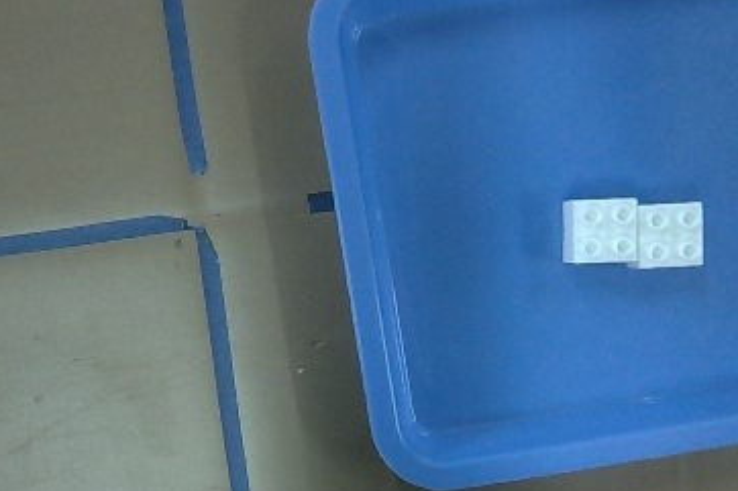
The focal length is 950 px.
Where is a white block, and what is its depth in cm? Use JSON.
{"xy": [600, 227], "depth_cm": 47.8}
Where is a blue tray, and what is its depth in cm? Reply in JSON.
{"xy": [730, 53], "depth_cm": 48.8}
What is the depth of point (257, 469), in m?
0.51
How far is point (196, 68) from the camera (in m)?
0.49
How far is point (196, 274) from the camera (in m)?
0.50
